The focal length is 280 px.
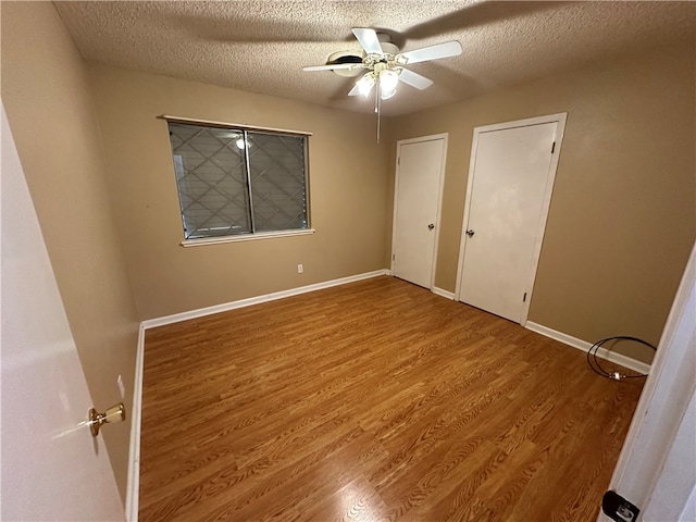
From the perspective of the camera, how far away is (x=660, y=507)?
0.42m

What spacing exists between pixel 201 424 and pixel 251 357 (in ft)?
2.26

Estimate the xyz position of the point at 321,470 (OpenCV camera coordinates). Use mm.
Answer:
(-139, 1091, 1441)

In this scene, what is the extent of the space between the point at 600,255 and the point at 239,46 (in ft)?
10.6

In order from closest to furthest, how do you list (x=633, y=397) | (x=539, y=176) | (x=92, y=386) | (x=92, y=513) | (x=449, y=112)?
(x=92, y=513) → (x=92, y=386) → (x=633, y=397) → (x=539, y=176) → (x=449, y=112)

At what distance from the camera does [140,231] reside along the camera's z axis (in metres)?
2.62

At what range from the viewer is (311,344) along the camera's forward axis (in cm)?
256

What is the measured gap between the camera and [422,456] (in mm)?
1519

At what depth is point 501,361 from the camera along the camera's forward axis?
2326 mm

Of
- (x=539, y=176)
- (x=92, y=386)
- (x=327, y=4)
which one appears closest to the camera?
(x=92, y=386)

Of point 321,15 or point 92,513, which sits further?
point 321,15

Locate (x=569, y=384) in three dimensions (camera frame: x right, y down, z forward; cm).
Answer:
(165, 92, 206)

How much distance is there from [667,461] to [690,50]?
108 inches

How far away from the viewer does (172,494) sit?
4.34ft

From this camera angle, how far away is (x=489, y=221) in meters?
3.02

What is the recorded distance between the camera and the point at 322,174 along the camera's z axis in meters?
3.54

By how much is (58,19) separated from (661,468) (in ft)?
9.58

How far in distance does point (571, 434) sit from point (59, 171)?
293cm

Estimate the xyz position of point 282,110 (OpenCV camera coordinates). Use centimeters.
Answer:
(-73, -168, 309)

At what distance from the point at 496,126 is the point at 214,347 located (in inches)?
136

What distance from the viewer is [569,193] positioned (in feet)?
7.90

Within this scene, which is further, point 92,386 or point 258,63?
point 258,63

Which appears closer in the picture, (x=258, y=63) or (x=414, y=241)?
(x=258, y=63)
